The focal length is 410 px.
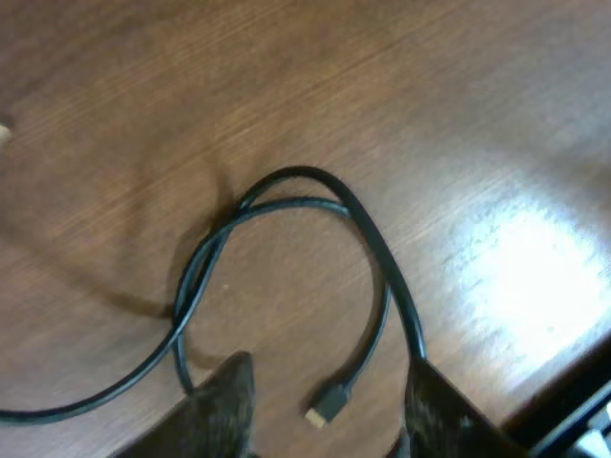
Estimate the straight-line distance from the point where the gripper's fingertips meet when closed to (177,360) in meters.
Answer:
0.149

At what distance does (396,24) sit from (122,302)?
209 mm

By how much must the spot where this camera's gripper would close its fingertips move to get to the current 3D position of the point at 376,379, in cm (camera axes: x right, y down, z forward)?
(3.6, 5.7, 15.1)

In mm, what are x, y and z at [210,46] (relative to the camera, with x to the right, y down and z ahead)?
(-47, -92, 212)

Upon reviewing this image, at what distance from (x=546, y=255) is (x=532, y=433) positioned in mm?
118

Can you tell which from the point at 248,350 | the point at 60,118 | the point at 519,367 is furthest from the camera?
the point at 519,367

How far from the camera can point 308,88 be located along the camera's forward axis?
0.223m

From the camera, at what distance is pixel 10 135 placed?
20.1 centimetres

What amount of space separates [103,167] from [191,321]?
89mm

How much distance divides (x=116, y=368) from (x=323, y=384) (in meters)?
0.112

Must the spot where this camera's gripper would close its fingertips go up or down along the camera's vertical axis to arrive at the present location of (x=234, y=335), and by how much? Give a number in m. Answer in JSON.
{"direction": "down", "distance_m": 0.024}

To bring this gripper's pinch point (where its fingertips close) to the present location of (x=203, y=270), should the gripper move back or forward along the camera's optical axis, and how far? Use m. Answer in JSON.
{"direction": "forward", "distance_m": 0.124}

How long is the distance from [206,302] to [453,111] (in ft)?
0.583

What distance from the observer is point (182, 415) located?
6.5 cm

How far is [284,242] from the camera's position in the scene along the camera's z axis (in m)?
0.228

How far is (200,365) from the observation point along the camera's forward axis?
227 millimetres

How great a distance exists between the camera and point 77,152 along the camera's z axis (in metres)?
0.207

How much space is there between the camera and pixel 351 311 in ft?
0.785

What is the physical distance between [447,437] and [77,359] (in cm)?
20.8

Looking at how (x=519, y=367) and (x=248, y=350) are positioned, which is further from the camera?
(x=519, y=367)

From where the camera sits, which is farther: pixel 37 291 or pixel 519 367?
pixel 519 367

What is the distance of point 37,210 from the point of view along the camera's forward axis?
0.206 m

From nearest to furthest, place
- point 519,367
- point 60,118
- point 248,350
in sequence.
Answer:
point 60,118 < point 248,350 < point 519,367

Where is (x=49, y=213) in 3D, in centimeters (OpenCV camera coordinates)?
(-12.2, -0.8, 20.7)

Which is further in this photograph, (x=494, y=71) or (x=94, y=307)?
(x=494, y=71)

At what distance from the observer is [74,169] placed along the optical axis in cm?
20.7

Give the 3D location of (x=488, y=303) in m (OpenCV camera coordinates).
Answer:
(0.117, 0.048, 0.255)
